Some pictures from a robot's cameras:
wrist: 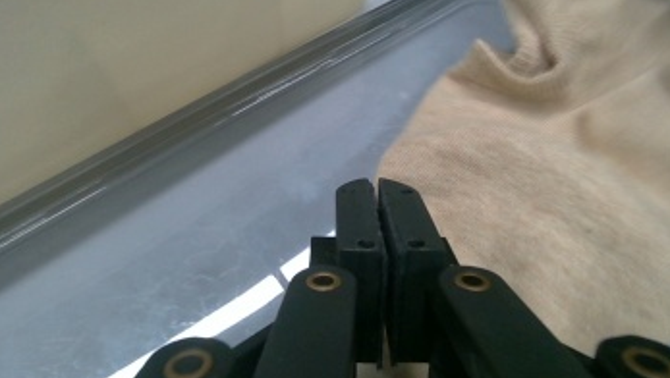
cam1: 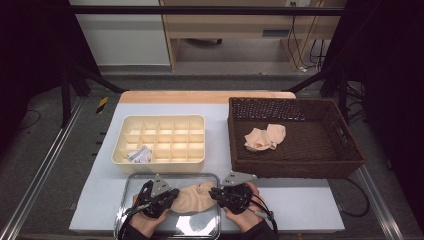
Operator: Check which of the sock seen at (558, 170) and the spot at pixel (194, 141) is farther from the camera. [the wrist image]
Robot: the spot at pixel (194, 141)
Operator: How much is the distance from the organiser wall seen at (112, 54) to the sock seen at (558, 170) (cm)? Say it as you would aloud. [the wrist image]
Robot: twelve centimetres
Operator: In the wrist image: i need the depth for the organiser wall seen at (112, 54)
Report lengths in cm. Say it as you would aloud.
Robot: eleven centimetres
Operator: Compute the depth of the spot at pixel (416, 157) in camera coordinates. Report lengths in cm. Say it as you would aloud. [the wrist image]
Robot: twelve centimetres
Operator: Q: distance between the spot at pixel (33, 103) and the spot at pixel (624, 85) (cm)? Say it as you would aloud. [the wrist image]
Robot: eighteen centimetres
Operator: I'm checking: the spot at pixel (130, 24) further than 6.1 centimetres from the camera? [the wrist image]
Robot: yep
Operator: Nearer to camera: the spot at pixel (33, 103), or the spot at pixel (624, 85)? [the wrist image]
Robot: the spot at pixel (33, 103)
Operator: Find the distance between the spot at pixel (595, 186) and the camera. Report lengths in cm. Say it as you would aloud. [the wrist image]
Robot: eleven centimetres
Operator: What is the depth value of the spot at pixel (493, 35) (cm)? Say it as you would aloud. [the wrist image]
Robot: seventeen centimetres
